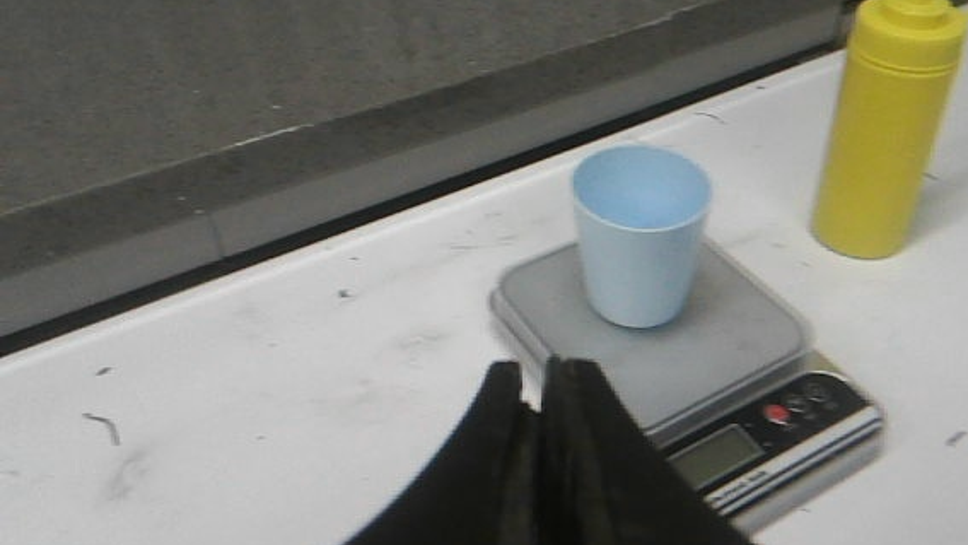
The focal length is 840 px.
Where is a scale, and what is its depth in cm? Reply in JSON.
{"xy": [757, 421], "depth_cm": 44.0}
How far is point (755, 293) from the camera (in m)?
0.494
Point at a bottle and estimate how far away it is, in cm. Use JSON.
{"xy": [909, 33], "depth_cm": 47.1}
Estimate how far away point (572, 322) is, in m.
0.476
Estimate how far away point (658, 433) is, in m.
0.420
